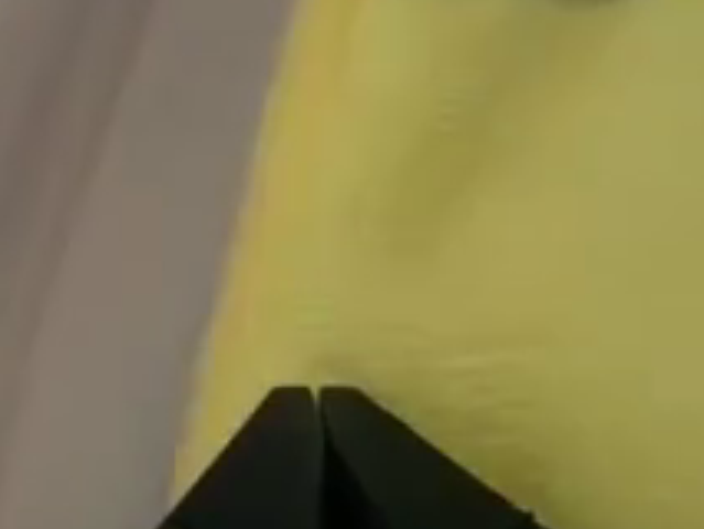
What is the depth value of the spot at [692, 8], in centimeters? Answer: About 14.4 cm.
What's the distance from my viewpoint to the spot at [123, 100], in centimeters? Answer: The spot at [123, 100] sits about 16.3 cm away.
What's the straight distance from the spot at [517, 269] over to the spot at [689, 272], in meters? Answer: I get 0.020 m.
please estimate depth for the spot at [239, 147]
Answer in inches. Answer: Roughly 6.2 in.
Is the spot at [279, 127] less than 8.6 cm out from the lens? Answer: no
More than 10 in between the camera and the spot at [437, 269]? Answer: no
